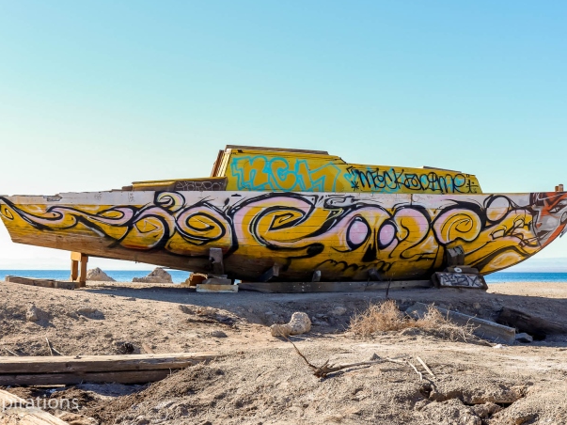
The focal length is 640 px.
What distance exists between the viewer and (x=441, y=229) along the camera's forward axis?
15.2m

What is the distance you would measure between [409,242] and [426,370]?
30.0 ft

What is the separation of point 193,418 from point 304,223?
867 cm

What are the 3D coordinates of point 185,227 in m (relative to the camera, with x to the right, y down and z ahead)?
(-2.08, 0.31, 13.68)

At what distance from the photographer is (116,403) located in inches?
248

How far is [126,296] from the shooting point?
1178 centimetres

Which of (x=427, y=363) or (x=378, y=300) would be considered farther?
(x=378, y=300)

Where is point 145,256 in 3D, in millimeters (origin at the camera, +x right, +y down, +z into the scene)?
(-2995, 951, 13932)

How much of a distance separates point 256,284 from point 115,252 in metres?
3.14

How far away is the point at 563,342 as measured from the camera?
9.98m

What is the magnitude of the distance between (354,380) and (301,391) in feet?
1.65

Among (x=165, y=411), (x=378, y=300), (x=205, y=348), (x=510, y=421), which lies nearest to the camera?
(x=510, y=421)

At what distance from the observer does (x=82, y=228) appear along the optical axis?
43.7 ft

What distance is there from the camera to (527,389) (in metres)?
5.34

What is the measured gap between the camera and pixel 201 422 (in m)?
5.68

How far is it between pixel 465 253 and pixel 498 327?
18.5 ft

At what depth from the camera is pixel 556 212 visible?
52.9 feet

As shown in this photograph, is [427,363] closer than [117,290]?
Yes

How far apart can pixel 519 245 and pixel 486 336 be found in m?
6.84

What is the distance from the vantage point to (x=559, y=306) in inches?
501

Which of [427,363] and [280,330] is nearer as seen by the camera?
[427,363]

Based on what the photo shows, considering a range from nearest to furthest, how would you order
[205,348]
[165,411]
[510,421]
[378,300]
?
[510,421] → [165,411] → [205,348] → [378,300]

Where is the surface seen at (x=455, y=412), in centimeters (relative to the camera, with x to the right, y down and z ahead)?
(141, 164, 519)
